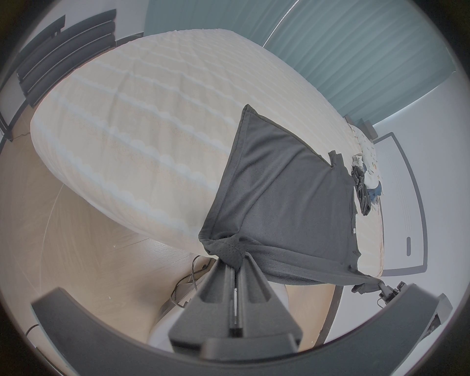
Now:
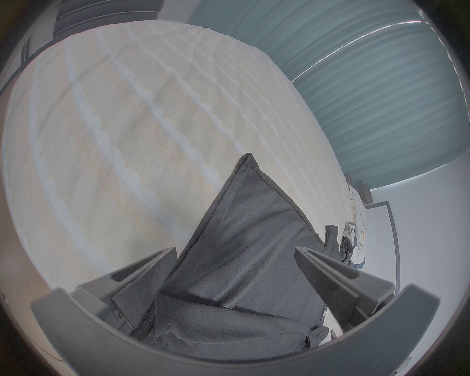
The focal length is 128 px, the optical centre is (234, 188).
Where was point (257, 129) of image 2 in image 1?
[247, 92]
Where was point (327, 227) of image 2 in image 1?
[329, 153]
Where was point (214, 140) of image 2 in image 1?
[223, 103]
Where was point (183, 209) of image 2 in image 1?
[222, 138]
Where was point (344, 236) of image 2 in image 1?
[354, 166]
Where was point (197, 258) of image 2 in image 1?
[238, 160]
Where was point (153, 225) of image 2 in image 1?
[209, 147]
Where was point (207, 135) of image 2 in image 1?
[218, 101]
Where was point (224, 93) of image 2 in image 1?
[216, 75]
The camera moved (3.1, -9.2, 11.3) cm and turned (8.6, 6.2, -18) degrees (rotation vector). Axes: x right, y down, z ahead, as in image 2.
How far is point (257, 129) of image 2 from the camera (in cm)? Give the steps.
Match in image 1: (247, 92)
Lens distortion: too large to triangulate
Depth by eye ≈ 25.8 cm
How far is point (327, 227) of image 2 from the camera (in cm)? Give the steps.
Match in image 1: (329, 153)
Lens distortion: too large to triangulate
Depth by eye ≈ 37.7 cm
